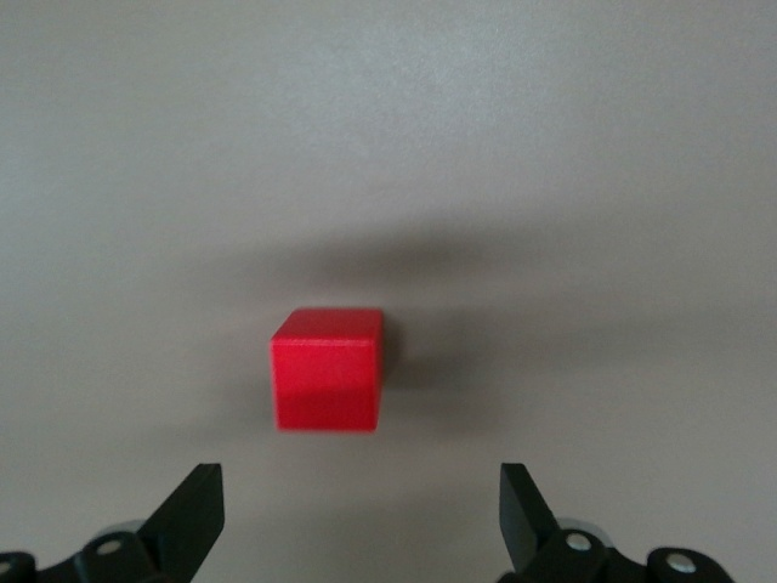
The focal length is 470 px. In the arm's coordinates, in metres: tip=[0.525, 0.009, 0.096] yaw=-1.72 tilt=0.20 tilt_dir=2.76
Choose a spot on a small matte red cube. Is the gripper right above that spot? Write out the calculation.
Small matte red cube: at (324, 349)
Spot straight below the gripper: (373, 407)
Error right in the picture ≈ -0.020 m
Error up in the picture ≈ 0.027 m
Picture right, in the arm's axes = (cos(yaw), sin(yaw)) = (cos(-1.72), sin(-1.72)) = (-0.149, -0.989)
Picture up, in the arm's axes = (-sin(yaw), cos(yaw)) = (0.989, -0.149)
Move = error right · picture right + error up · picture up = -0.020 · (-0.149, -0.989) + 0.027 · (0.989, -0.149) = (0.030, 0.016) m
Goal = tip + move = (0.525, 0.009) + (0.030, 0.016) = (0.555, 0.025) m
Length of the move = √(0.030² + 0.016²) = 0.034 m
Lined up (within 0.02 m)? 0.034 ≥ 0.02, so no
